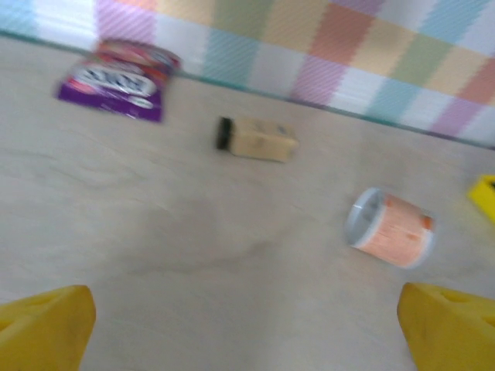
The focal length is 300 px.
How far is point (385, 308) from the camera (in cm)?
32.4
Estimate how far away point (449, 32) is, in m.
0.54
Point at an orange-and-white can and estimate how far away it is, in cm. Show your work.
Location: (390, 228)
Endpoints: (350, 210), (433, 247)
Size in pixels = √((433 - 350)² + (247 - 210)²) = 91 px
Real size ≈ 9.8 cm
Depth = focal length × real size / size in pixels = 300 × 9.8 / 91 = 32.3 cm
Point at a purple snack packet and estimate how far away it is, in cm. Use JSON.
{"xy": [116, 73], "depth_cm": 41.3}
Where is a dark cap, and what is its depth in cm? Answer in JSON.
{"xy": [224, 134], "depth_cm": 39.5}
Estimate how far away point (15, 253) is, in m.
0.25
